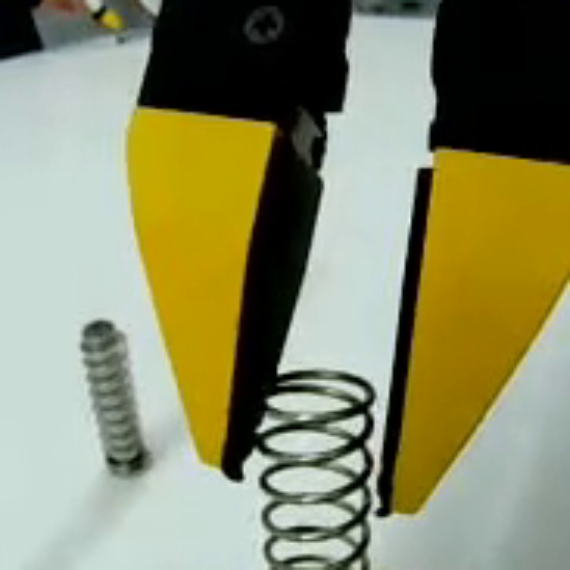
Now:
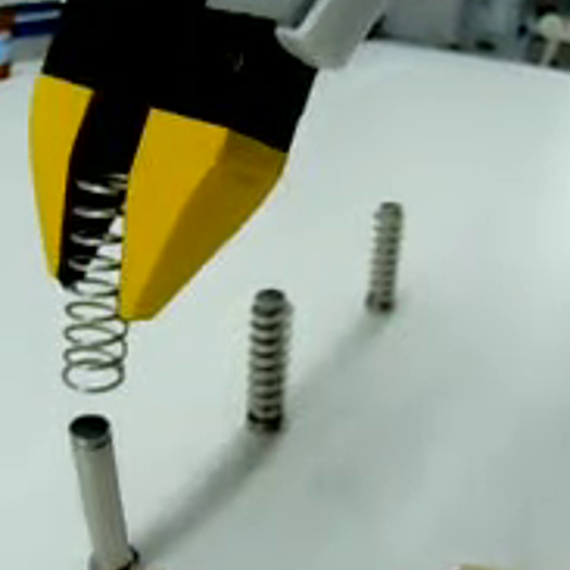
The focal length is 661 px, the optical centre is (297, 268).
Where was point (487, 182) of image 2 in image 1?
[399, 147]
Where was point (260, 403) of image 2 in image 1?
[117, 444]
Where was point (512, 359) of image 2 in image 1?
hidden
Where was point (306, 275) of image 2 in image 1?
hidden
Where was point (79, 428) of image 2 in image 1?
out of view
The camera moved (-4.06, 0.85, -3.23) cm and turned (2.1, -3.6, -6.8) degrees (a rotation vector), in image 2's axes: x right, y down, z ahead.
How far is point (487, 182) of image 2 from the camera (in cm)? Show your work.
In image 1: (399, 147)
Lens distortion: too large to triangulate
Depth: about 58.0 cm
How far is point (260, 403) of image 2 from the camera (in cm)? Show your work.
In image 1: (117, 444)
Lens distortion: too large to triangulate
Depth: about 24.7 cm
